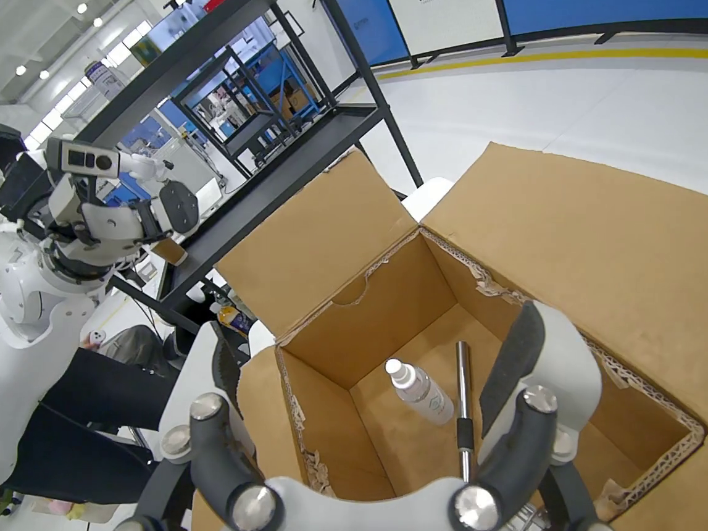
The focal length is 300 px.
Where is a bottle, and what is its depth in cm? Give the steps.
Location: (420, 389)
Opposite edges: (406, 403), (431, 378)
Apparent span = √((431 − 406)² + (403 − 378)²) = 35 px
Real span ≈ 3.6 cm
Distance from the camera = focal length × real span / apparent span = 300 × 3.6 / 35 = 30.9 cm
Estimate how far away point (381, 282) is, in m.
0.373
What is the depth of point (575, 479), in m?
0.076
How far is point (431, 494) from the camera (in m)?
0.061
